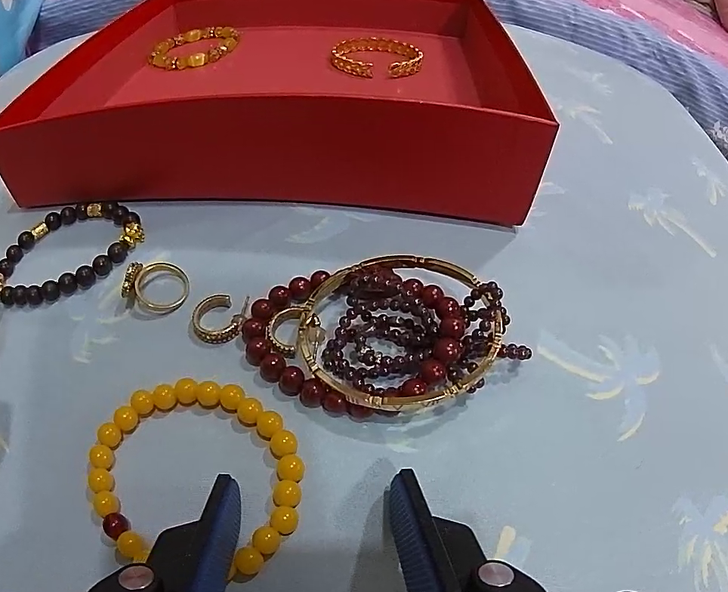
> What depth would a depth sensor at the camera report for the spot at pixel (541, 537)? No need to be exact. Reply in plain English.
Depth: 113 millimetres.
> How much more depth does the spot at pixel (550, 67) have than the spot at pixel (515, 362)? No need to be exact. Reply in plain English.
The spot at pixel (550, 67) sits 167 millimetres further back.
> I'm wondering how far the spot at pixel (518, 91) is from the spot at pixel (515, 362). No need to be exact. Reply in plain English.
Around 125 millimetres.
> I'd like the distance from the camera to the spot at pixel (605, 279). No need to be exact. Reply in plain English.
Estimated at 176 millimetres.
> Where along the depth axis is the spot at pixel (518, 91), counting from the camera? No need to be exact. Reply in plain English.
I'd estimate 191 millimetres.
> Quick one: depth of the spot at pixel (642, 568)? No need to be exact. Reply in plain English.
I'd estimate 106 millimetres.
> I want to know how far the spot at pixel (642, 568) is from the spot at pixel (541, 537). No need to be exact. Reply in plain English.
Estimated: 38 millimetres.
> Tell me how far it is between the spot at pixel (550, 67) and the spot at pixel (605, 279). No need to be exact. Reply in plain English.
They're about 228 millimetres apart.
